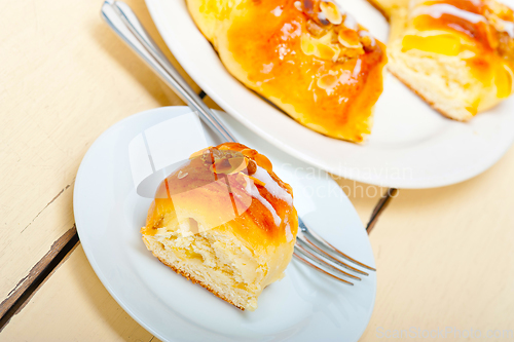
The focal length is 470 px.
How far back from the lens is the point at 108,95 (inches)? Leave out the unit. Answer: 9.7
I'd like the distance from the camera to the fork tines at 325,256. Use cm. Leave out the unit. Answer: 23.6
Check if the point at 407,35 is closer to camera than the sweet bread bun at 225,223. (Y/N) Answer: N.
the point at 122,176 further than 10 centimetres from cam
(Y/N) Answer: Y.
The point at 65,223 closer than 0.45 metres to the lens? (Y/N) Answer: Y.
